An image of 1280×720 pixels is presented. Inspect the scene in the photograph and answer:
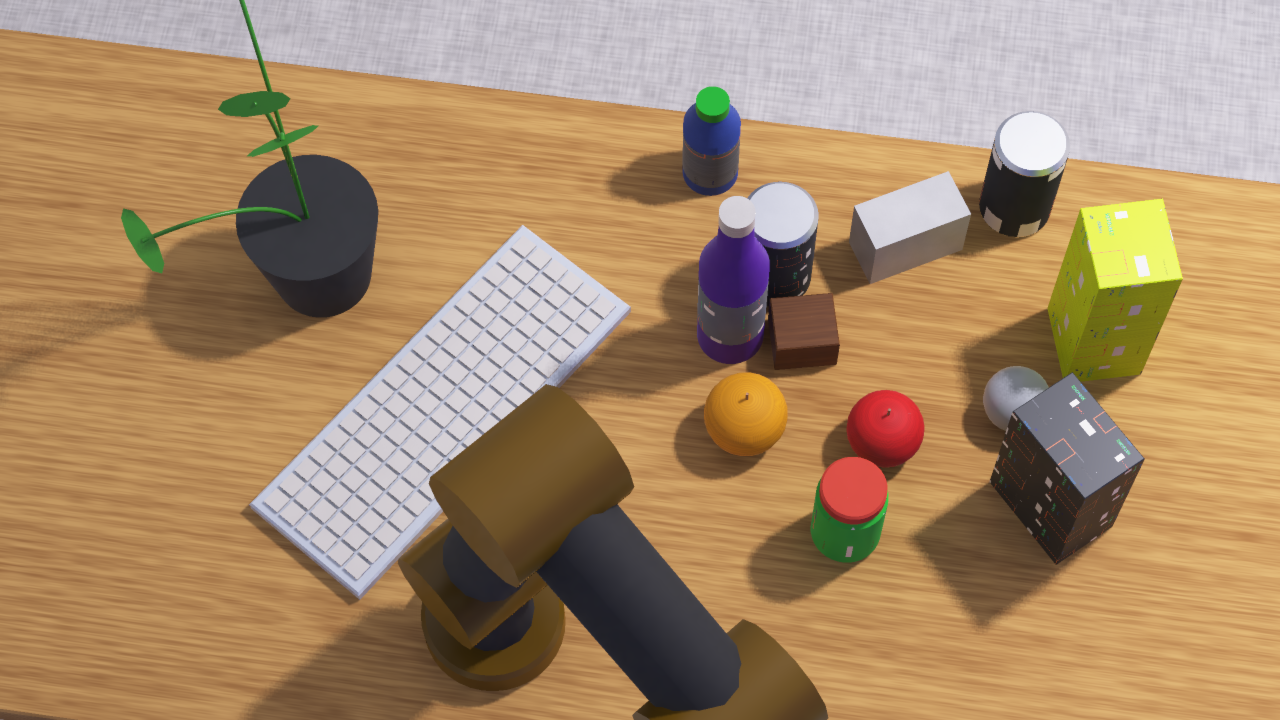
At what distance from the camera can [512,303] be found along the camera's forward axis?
2.146 m

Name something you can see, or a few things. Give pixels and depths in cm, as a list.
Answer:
- block (909, 227): 211.5 cm
- bottle (711, 143): 212.6 cm

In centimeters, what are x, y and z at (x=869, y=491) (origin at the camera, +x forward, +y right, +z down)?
(197.2, 18.9, 10.9)

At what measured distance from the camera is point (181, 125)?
224.6 centimetres

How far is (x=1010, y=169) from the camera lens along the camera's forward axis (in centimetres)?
208.3

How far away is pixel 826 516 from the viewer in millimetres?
1983

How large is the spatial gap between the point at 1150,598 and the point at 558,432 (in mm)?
717

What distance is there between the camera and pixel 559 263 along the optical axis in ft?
7.093

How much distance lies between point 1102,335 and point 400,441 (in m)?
0.614

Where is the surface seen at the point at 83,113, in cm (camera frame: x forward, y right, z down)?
(225.2, -52.5, -23.2)

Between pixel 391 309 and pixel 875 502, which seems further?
pixel 391 309

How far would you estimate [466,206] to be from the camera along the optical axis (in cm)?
220.7

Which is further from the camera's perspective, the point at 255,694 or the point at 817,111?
the point at 817,111

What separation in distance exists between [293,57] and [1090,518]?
1453 millimetres

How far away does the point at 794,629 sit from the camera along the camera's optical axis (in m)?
2.033

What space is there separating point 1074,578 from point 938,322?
0.870 feet

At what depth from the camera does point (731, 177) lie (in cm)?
219.4

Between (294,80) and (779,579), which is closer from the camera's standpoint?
(779,579)
